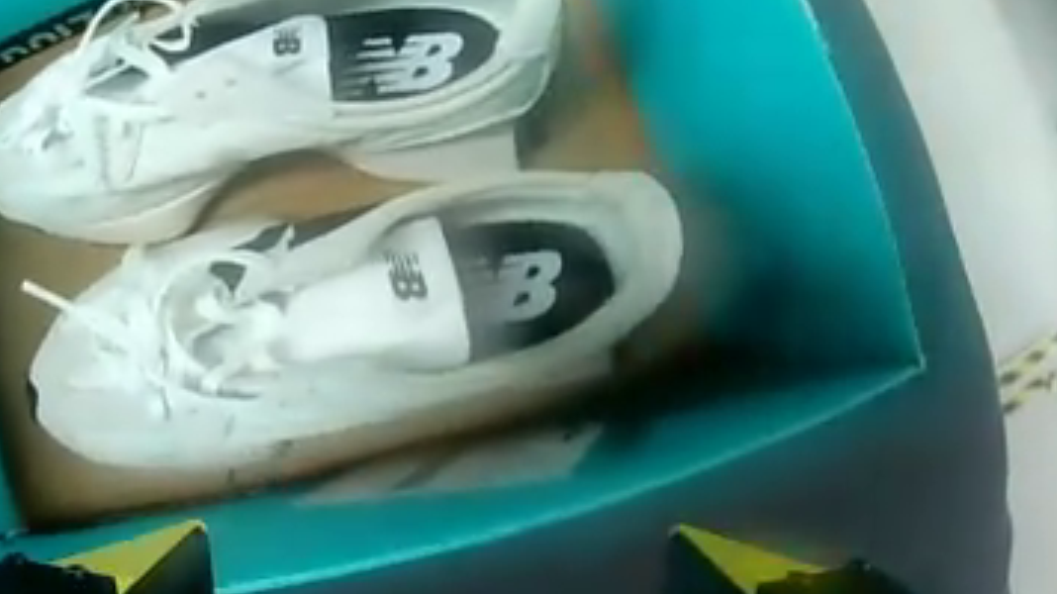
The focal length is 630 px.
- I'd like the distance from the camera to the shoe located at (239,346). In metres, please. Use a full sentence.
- Measured from the camera, the shoe located at (239,346) is 0.217 metres away.
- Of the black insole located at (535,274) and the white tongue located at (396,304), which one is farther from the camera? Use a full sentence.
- Between the black insole located at (535,274) and the white tongue located at (396,304), the one that lies farther from the camera is the black insole.
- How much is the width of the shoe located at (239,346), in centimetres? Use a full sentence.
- For the shoe located at (239,346), the width is 7.1 centimetres.
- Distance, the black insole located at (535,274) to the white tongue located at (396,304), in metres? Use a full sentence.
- Measured in 3D, the distance from the black insole located at (535,274) to the white tongue located at (396,304) is 0.075 metres.
